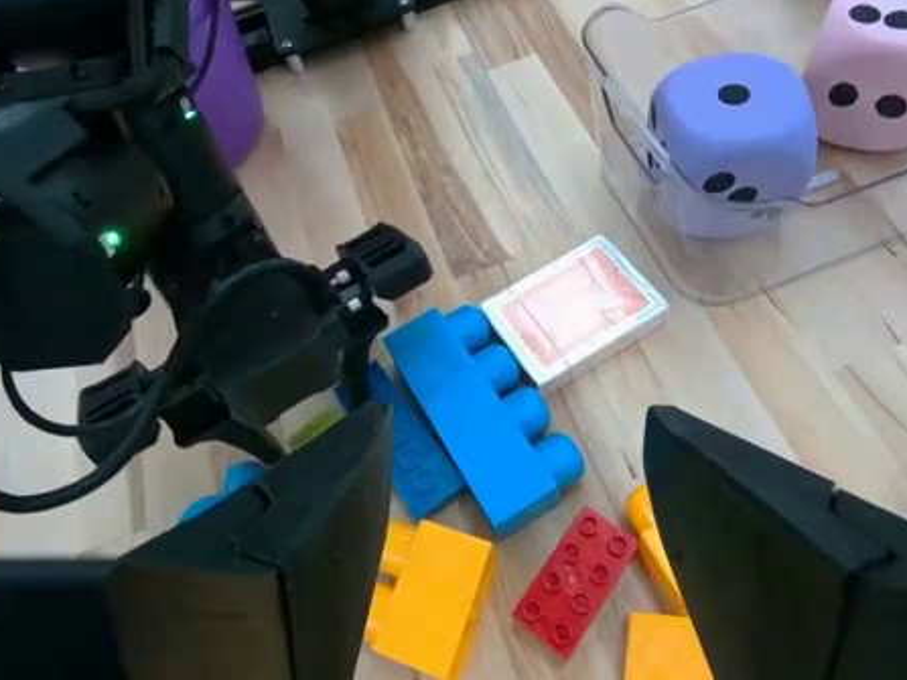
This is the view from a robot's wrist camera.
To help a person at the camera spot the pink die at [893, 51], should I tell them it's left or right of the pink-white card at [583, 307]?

right

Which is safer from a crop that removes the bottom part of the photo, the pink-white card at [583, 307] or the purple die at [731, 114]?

the purple die

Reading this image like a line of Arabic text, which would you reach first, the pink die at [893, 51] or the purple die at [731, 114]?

the pink die

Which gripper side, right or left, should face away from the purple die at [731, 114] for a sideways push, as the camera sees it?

left

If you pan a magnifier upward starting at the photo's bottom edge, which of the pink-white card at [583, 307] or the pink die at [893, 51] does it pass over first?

the pink-white card

